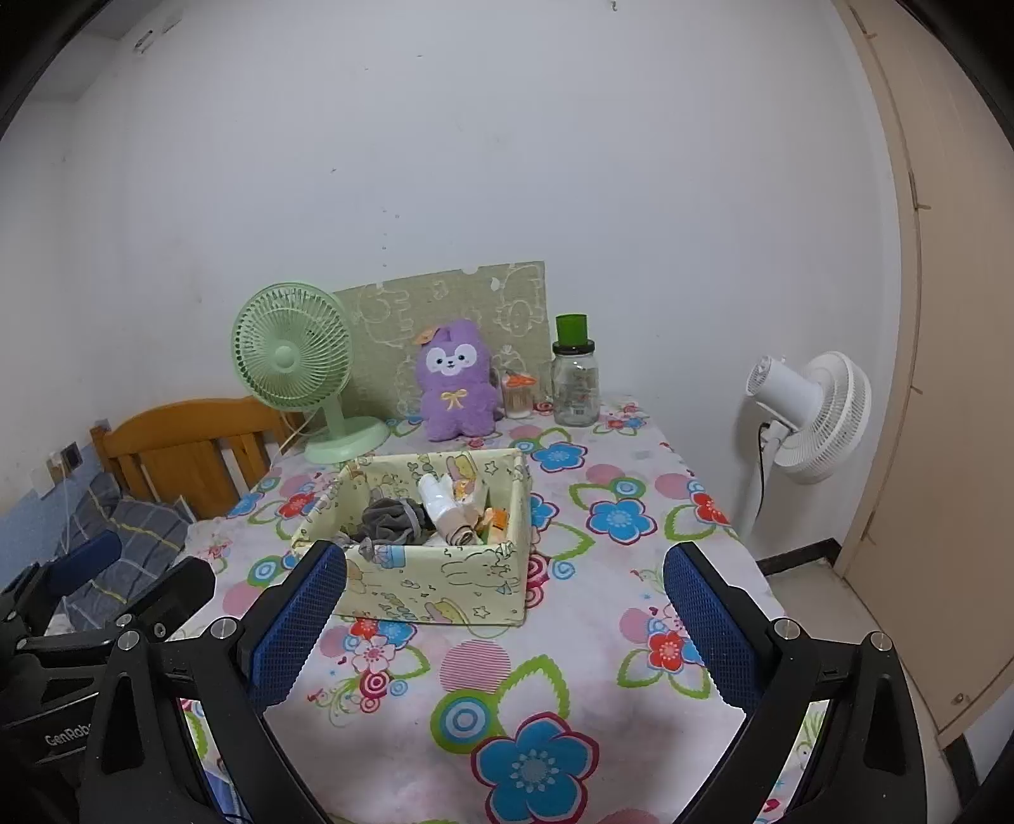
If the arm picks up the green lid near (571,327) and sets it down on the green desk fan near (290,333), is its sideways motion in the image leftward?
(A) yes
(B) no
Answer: A
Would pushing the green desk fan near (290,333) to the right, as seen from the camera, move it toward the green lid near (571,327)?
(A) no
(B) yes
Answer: B
